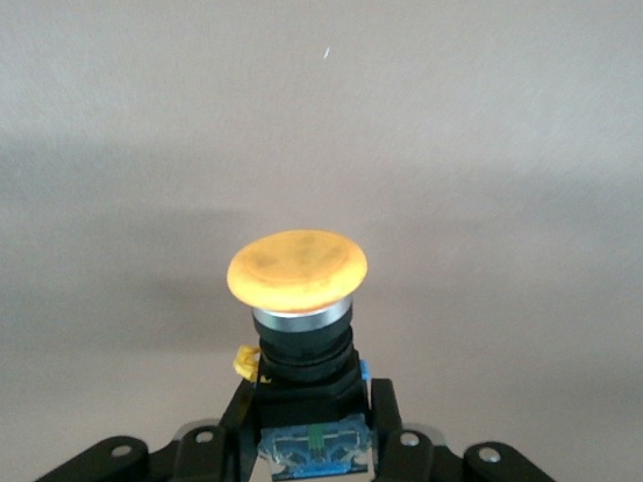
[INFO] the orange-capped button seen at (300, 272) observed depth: 4.8 in
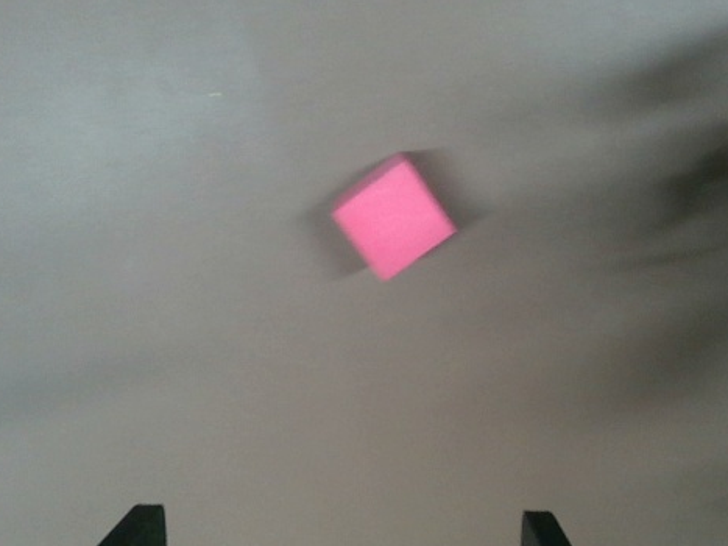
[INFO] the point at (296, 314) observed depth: 19.2 in
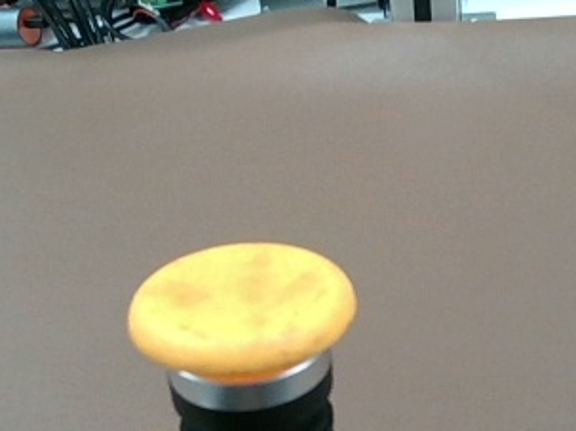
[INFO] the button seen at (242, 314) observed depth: 4.7 in
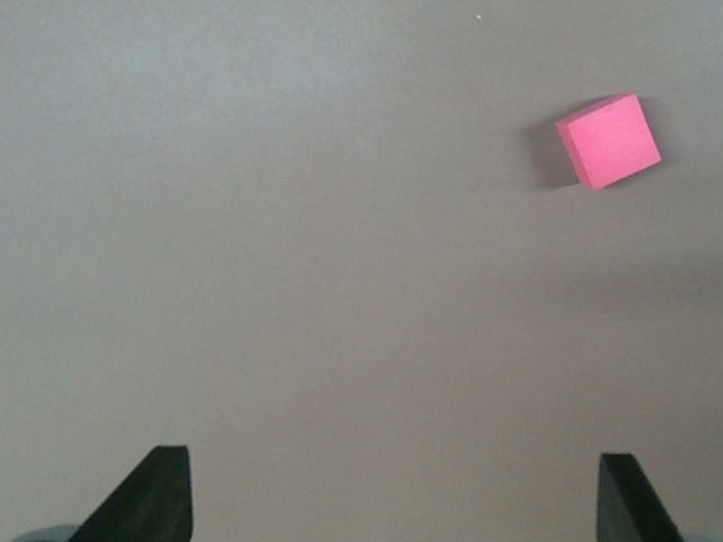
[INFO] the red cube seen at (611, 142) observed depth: 20.9 in
